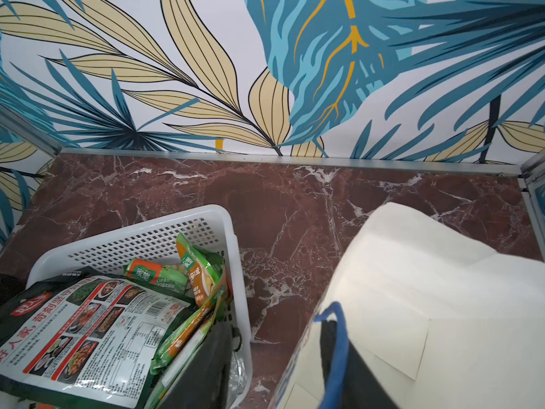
### Looking at this photo, what's the depth of the surface at x=494, y=209 in m?
0.431

### Estimate the distance between the camera and the surface at x=535, y=26. (in m)
0.277

### Depth ordering question: the surface at x=163, y=17 in front of the surface at x=100, y=286 relative to the camera? (yes/no)
yes

### Would you say the surface at x=39, y=243 or the surface at x=157, y=50 is farther from the camera?
surface at x=39, y=243

### Measure the surface at x=39, y=243 to the surface at x=100, y=286, straight line. (in m)
0.288

### If I'm looking through this camera, how far away is the surface at x=63, y=366 in m?
0.303

